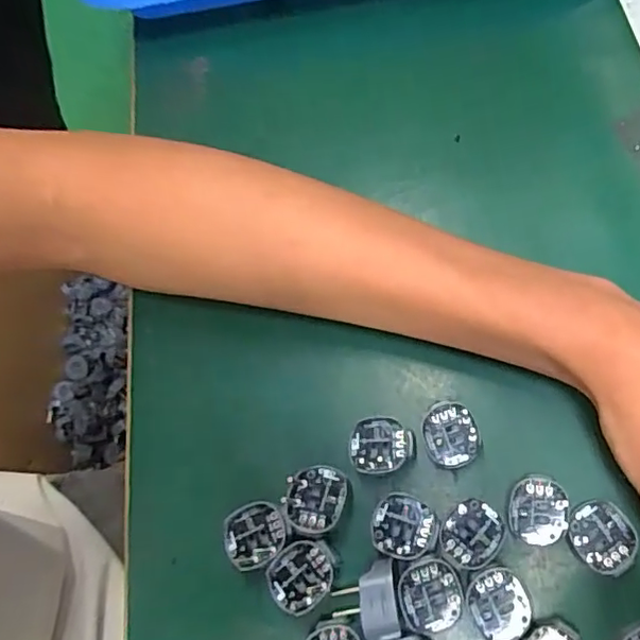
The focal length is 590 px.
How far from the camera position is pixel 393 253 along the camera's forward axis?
23.9 cm

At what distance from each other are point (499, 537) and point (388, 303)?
0.107 m

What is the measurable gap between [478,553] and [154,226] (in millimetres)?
188

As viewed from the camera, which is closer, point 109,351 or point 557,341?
point 557,341

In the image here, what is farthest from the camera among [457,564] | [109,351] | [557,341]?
[109,351]

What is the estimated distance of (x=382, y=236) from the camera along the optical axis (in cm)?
24.4

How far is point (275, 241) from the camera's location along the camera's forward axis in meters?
0.249

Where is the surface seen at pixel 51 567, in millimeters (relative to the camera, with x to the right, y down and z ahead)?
(-161, 155, 427)

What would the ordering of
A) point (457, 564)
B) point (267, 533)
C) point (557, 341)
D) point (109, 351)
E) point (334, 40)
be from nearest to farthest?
point (557, 341)
point (457, 564)
point (267, 533)
point (334, 40)
point (109, 351)

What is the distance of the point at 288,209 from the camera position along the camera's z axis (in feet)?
0.829

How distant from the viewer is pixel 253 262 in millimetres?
256

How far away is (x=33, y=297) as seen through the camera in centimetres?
96.6

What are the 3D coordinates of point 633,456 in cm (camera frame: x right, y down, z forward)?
(11.8, 5.2, 20.5)

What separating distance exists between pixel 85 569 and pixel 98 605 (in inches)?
1.01

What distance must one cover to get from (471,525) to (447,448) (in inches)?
1.31

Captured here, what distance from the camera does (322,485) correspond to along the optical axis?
265 millimetres

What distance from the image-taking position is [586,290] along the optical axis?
22.3 centimetres

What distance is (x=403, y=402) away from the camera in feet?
0.906

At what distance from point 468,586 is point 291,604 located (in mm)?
72

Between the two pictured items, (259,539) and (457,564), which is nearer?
(457,564)

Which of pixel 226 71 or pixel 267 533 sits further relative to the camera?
pixel 226 71

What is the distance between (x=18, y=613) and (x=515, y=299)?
34.6 cm

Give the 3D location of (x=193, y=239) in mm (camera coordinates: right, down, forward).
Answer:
(-49, -34, 261)
